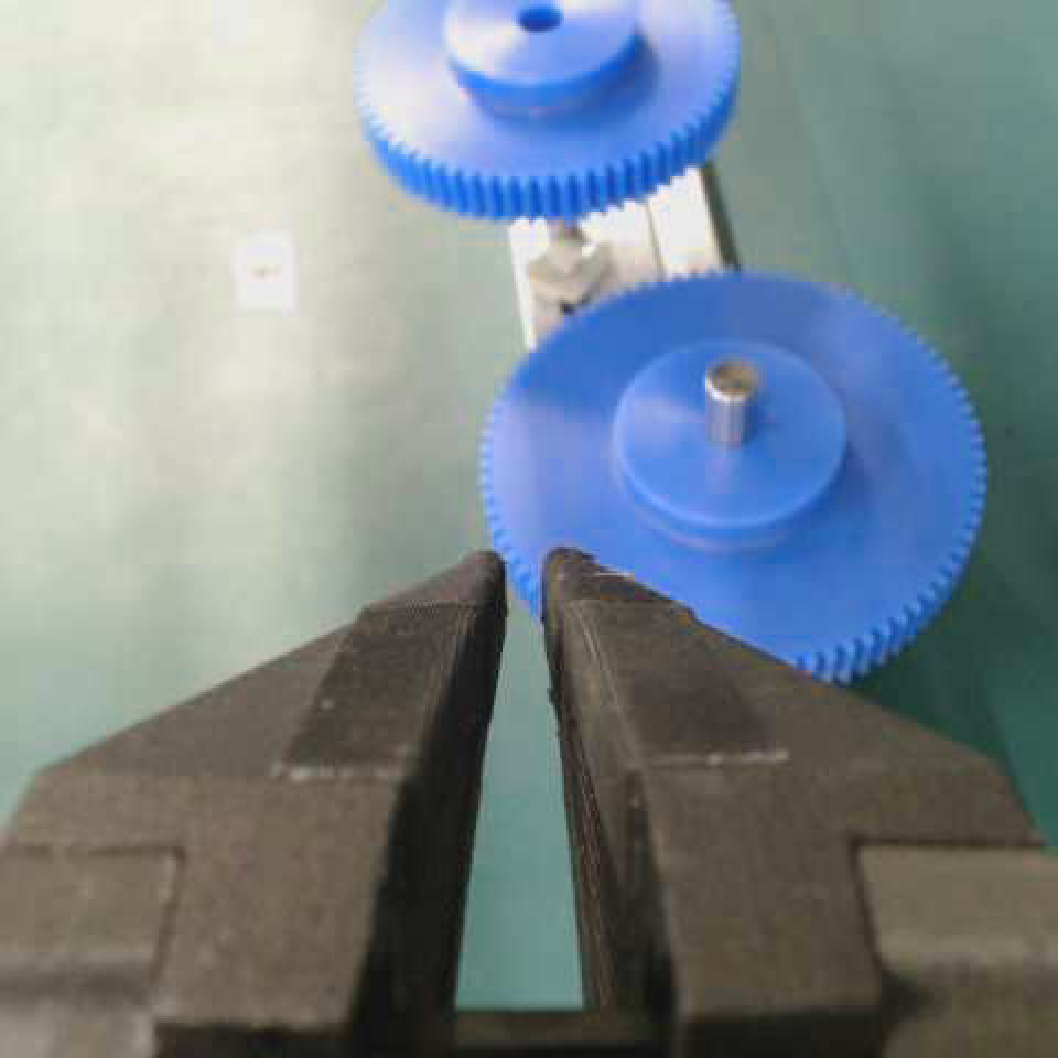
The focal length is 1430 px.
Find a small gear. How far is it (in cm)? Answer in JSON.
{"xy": [812, 530], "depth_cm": 33.2}
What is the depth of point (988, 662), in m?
0.367
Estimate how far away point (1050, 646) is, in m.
0.368
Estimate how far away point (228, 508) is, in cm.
41.1
